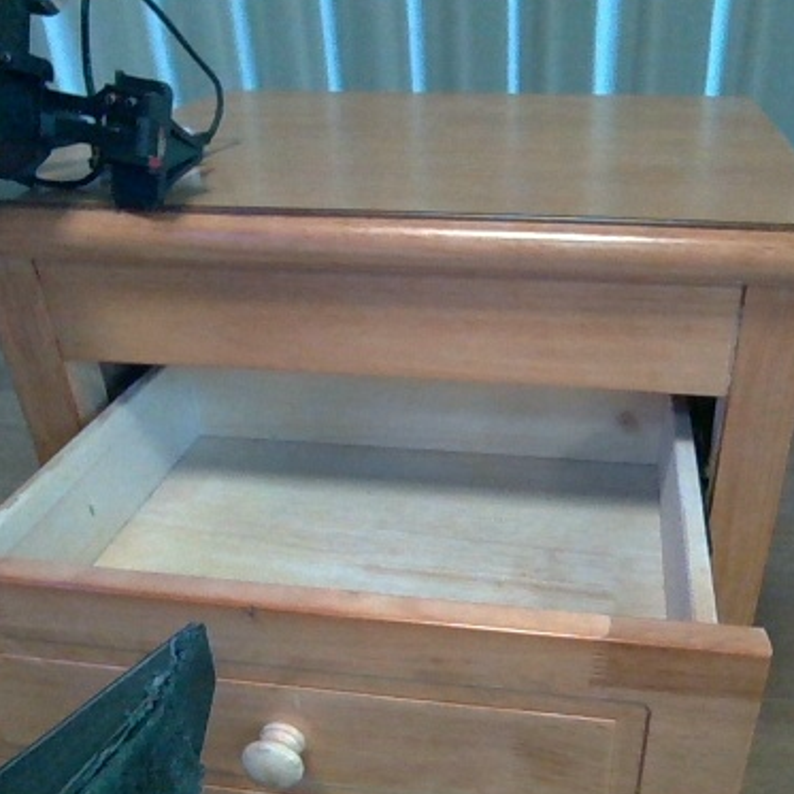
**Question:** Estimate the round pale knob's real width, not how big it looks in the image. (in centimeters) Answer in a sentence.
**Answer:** In reality, the round pale knob is 2.2 centimetres wide.

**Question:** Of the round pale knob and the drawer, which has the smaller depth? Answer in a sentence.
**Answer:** Between the round pale knob and the drawer, the one closer to the camera is the round pale knob.

